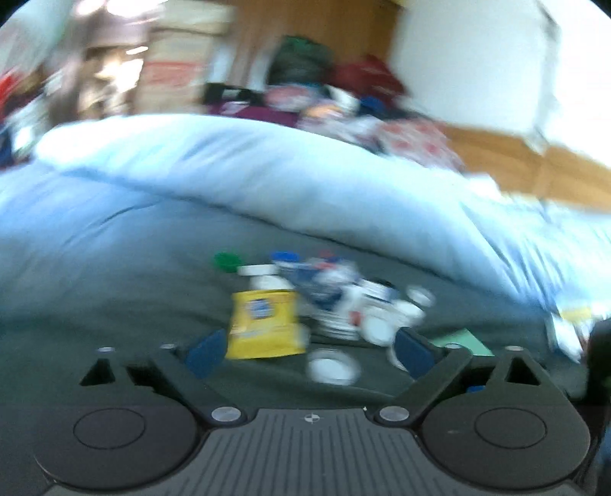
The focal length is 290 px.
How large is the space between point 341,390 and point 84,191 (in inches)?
25.86

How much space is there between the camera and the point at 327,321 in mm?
283

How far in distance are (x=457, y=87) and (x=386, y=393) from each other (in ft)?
6.001

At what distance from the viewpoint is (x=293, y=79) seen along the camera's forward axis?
1476 mm

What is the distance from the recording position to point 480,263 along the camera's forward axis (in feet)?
1.768

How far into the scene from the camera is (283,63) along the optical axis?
4.705ft

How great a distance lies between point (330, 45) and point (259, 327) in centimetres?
227.5

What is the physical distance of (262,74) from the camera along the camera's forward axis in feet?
5.657

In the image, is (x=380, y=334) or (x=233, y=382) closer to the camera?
(x=233, y=382)

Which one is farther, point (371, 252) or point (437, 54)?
point (437, 54)

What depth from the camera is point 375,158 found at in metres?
0.631

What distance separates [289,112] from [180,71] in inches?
28.32

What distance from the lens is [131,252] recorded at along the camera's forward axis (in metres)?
0.330

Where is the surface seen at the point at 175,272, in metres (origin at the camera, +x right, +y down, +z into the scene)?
(-0.165, 0.013, 0.317)

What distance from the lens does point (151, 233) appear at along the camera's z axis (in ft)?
1.306

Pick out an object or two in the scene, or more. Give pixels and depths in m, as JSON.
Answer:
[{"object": "yellow packet", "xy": [265, 324], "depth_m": 0.243}, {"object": "white cap", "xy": [332, 368], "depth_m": 0.241}]

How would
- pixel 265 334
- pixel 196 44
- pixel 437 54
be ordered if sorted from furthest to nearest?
pixel 437 54
pixel 196 44
pixel 265 334

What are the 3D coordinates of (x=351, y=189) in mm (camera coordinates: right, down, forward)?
(78, -147, 562)
